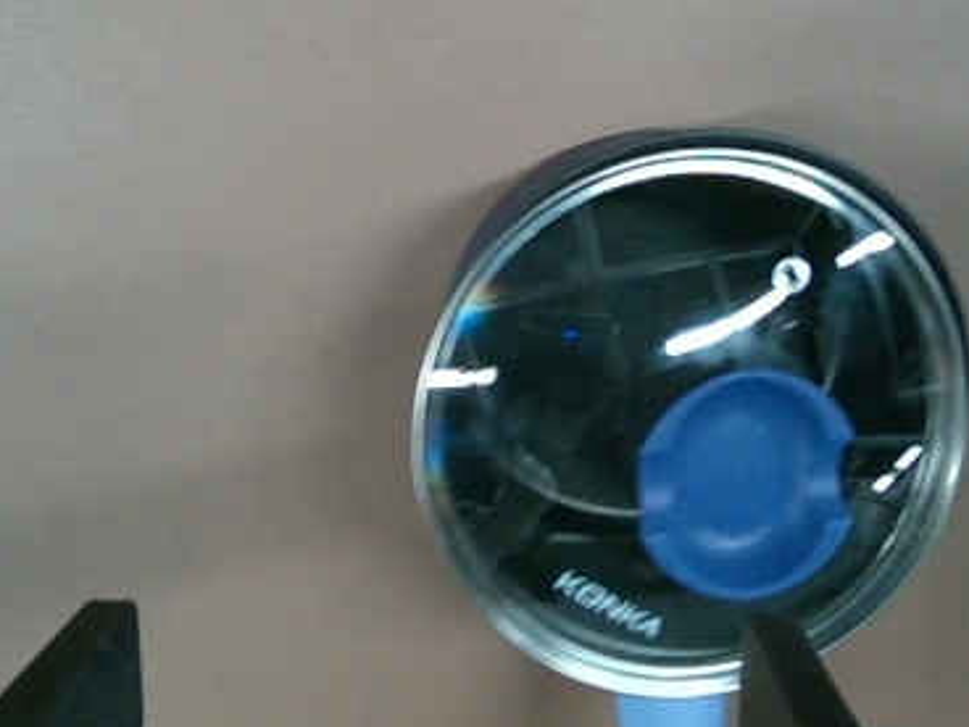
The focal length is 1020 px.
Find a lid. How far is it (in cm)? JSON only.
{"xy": [728, 467], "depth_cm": 26.6}
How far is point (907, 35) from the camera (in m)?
0.375
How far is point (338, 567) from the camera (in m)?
0.406
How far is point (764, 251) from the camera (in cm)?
30.3
